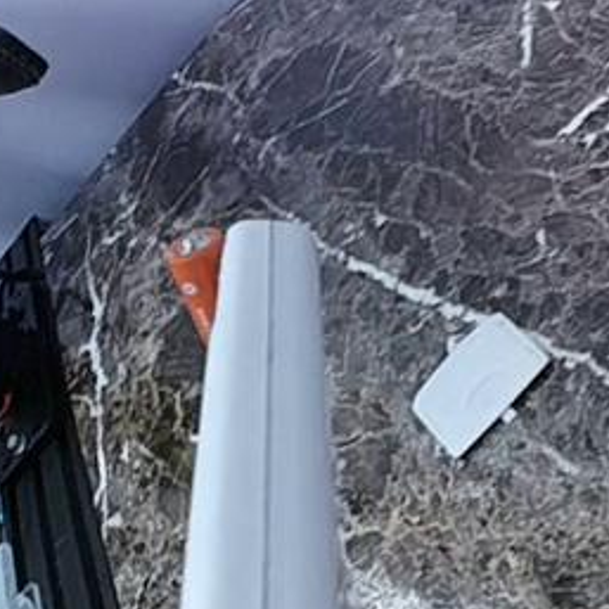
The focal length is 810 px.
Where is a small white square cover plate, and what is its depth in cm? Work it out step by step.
Pixel: (496, 361)
Edges: (429, 430), (524, 335)
Size in pixels = √((524 - 429)² + (430 - 335)²) = 134 px
Actual size ≈ 4.9 cm
Distance = focal length × actual size / size in pixels = 810 × 4.9 / 134 = 29.6 cm
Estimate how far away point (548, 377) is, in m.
0.269
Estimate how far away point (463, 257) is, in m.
0.325
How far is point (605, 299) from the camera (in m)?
0.264
